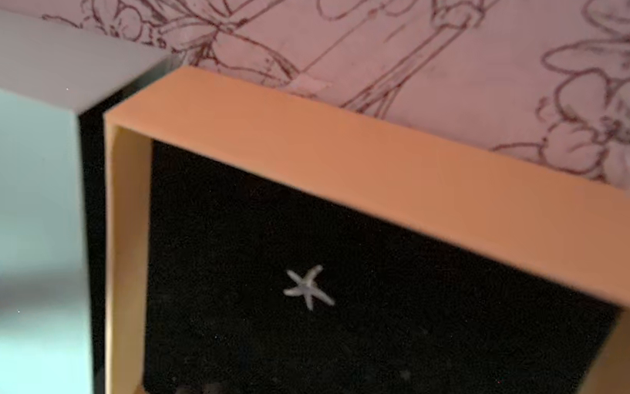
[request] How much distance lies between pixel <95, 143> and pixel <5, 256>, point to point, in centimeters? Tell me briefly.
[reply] In the real scene, pixel <95, 143> and pixel <5, 256> are separated by 4.0 cm, point to point.
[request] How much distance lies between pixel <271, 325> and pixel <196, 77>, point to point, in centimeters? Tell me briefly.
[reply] In the real scene, pixel <271, 325> and pixel <196, 77> are separated by 5.1 cm, point to point.
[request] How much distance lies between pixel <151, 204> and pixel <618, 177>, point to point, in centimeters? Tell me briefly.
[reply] In the real scene, pixel <151, 204> and pixel <618, 177> are separated by 8.5 cm, point to point.
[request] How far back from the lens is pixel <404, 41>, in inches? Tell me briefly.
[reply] Pixel <404, 41> sits 3.9 in from the camera.
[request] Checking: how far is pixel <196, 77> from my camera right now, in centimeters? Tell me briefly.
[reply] Pixel <196, 77> appears at a camera distance of 10.7 cm.
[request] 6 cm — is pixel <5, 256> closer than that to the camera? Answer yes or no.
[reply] No
